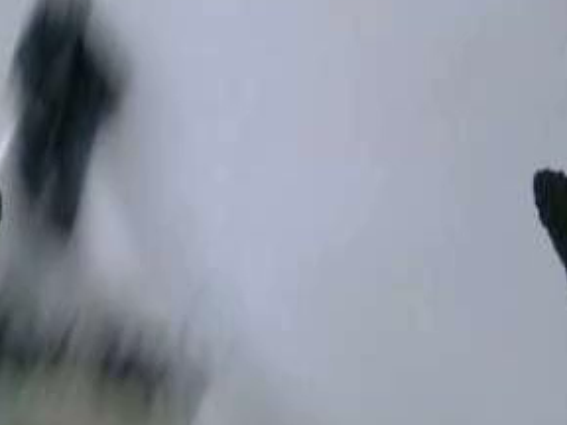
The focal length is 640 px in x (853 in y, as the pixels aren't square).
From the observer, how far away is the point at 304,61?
1.349 ft

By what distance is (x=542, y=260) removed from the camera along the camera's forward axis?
400mm

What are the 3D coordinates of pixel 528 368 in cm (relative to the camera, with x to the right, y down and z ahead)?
(14.3, 6.9, 40.3)

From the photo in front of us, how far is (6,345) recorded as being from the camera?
1.355 feet

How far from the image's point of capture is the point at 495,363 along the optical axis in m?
0.405

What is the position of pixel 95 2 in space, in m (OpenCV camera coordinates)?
(-0.130, -0.109, 0.425)

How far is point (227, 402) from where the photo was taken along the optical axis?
0.425 metres

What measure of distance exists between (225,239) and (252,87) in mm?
76

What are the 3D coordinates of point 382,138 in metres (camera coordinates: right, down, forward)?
(0.060, -0.035, 0.407)

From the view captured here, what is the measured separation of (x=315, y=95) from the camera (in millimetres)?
411

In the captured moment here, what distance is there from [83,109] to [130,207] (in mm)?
59

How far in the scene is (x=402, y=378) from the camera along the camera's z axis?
0.412m

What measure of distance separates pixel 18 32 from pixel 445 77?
11.39 inches

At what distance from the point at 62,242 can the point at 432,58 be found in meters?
0.247

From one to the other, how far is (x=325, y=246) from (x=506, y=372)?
0.392 ft

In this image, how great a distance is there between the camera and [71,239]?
0.399 m

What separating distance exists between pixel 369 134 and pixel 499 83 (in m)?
0.078

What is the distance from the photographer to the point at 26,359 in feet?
1.337
